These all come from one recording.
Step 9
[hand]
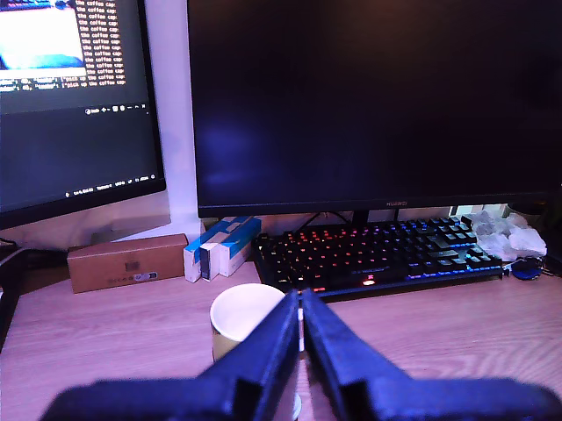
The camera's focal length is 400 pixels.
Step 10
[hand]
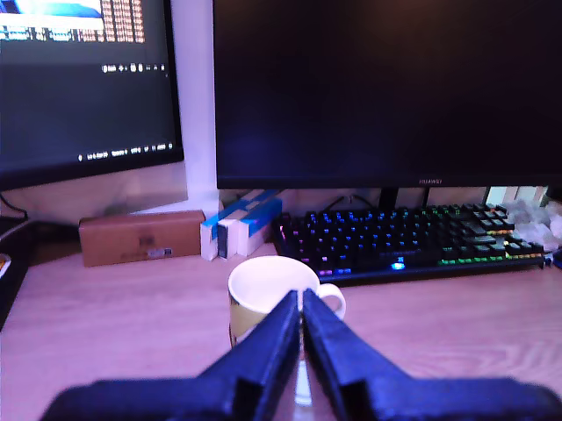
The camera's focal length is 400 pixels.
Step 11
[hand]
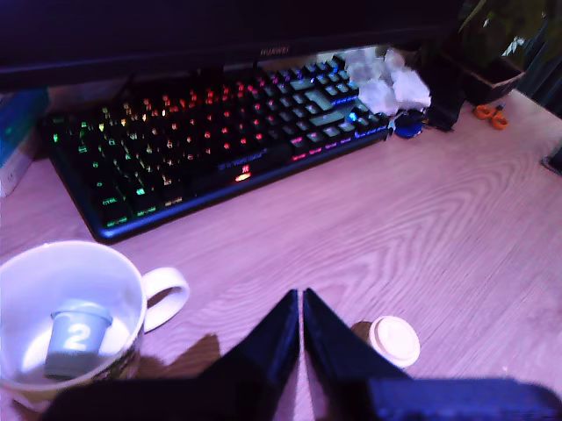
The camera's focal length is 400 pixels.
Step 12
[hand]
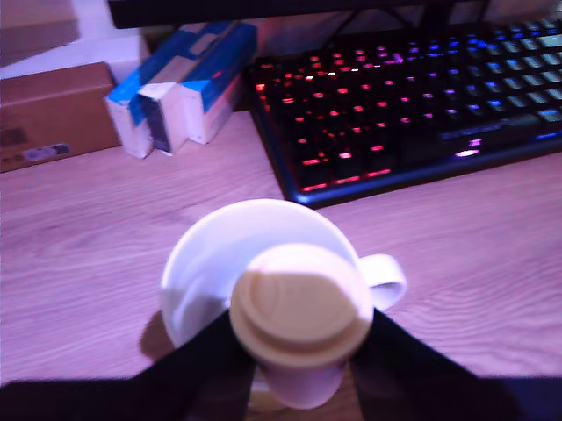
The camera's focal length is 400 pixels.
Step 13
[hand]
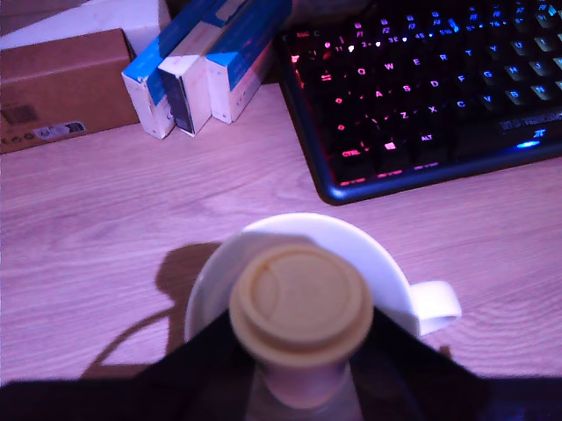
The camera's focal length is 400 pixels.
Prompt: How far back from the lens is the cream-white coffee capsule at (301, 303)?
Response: ~10.0 centimeters.

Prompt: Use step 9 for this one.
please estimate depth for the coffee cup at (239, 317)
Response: ~42.6 centimeters.

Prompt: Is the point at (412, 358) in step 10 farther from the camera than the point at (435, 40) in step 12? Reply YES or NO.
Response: YES.

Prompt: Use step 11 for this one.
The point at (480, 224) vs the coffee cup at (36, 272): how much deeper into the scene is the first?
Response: ~22.0 centimeters.

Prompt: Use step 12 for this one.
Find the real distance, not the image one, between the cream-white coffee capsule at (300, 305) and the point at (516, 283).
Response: ~21.2 centimeters.

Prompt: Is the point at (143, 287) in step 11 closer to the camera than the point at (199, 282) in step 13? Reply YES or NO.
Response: NO.

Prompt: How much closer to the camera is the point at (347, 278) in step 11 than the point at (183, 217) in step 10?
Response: 15.1 centimeters.

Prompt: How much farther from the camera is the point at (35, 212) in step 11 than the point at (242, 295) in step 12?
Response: 22.2 centimeters.

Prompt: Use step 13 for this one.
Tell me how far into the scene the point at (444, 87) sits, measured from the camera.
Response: ~25.0 centimeters.

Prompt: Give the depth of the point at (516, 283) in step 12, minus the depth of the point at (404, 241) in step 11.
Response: -14.6 centimeters.

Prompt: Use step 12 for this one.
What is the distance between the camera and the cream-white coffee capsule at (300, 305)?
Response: ~9.9 centimeters.

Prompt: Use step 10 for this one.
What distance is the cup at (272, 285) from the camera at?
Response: ~39.3 centimeters.

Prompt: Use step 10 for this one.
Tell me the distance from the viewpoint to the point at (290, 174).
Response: ~46.9 centimeters.

